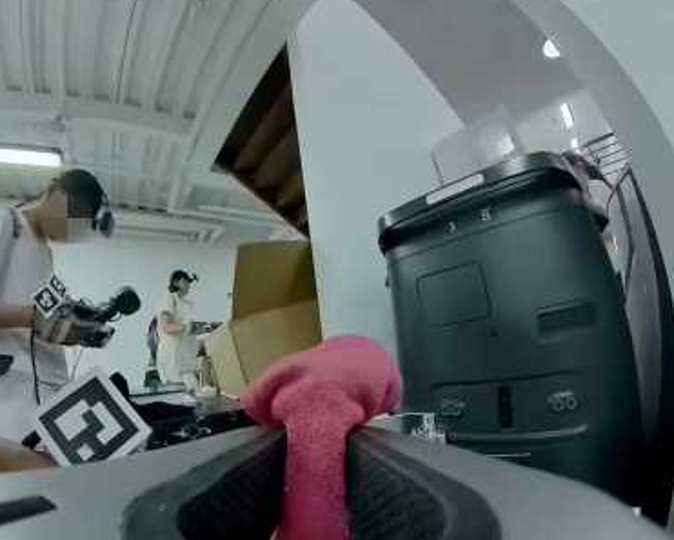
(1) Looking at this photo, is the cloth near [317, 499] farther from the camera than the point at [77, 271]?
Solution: no
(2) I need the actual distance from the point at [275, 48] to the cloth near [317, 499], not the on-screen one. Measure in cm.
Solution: 190.5 centimeters
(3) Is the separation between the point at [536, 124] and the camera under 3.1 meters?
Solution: no
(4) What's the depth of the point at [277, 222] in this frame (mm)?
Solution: 3405 millimeters
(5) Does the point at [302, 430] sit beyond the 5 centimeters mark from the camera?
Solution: yes
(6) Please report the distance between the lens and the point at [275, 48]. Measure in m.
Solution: 1.348 meters
